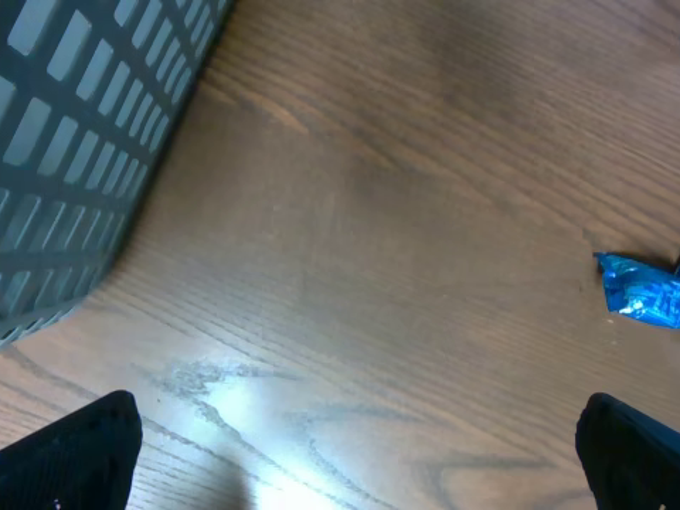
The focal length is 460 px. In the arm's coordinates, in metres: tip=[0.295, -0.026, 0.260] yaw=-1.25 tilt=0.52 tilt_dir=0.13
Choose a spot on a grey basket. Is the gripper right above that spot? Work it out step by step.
Grey basket: pixel (46, 82)
Where the gripper would land: (316, 315)
Error right in the picture: about -0.111 m
Error up in the picture: about 0.103 m
Picture right, in the arm's axes = (cos(yaw), sin(yaw)) = (cos(-1.25), sin(-1.25)) = (0.315, -0.949)
Picture up, in the arm's axes = (-sin(yaw), cos(yaw)) = (0.949, 0.315)
Move = error right * picture right + error up * picture up = -0.111 * (0.315, -0.949) + 0.103 * (0.949, 0.315) = (0.063, 0.138) m
New position = tip + move = (0.295, -0.026) + (0.063, 0.138) = (0.358, 0.112) m
Distance to move = sqrt(0.063^2 + 0.138^2) = 0.152 m
Lined up (within 0.02 m)? 0.152 >= 0.02, so no
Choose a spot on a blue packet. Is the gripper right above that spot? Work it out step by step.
Blue packet: pixel (650, 295)
Where the gripper would land: (316, 315)
Error right in the picture: about 0.256 m
Error up in the picture: about 0.018 m
Picture right, in the arm's axes = (cos(yaw), sin(yaw)) = (cos(-1.25), sin(-1.25)) = (0.315, -0.949)
Picture up, in the arm's axes = (-sin(yaw), cos(yaw)) = (0.949, 0.315)
Move = error right * picture right + error up * picture up = 0.256 * (0.315, -0.949) + 0.018 * (0.949, 0.315) = (0.098, -0.237) m
New position = tip + move = (0.295, -0.026) + (0.098, -0.237) = (0.393, -0.263) m
Distance to move = sqrt(0.098^2 + (-0.237)^2) = 0.256 m
Lined up (within 0.02 m)? 0.256 >= 0.02, so no
